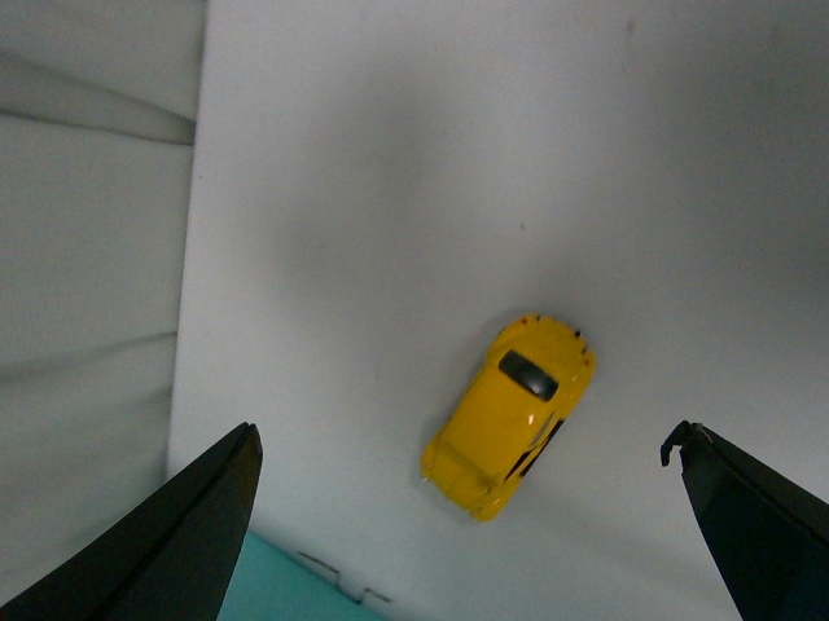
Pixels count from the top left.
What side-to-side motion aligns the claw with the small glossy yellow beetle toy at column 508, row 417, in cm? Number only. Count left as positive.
-3.1

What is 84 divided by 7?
84 divided by 7 is 12.

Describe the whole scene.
A yellow toy car with dark windows rests on a pale, slightly marked surface, with the dark tips of a gripper reaching in from the lower corners. Wrinkled whitish cloth runs along the left side, and part of a flat teal item shows at the bottom edge. The lighting is rather dim, with soft shadows on the surface.

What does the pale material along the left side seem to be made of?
It seems to be made of a soft, wrinkled fabric.

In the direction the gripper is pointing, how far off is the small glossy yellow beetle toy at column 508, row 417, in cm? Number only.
8.9

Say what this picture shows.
A small yellow toy car sits on a plain pale surface between two dark gripper fingers.

